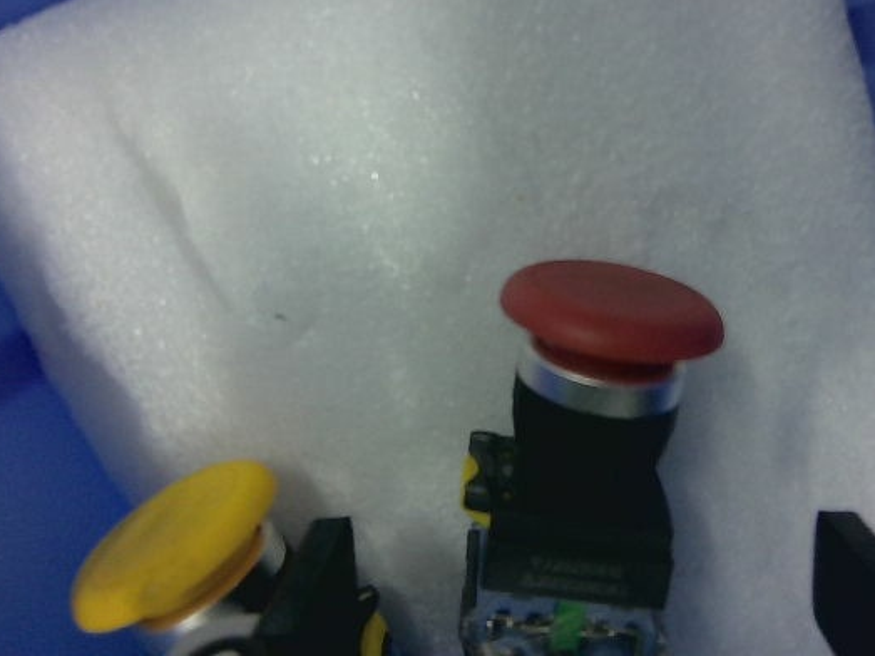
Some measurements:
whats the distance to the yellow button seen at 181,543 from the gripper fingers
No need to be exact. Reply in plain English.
Approximately 8 cm.

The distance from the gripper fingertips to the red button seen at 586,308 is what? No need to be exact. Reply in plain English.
Close to 6 cm.

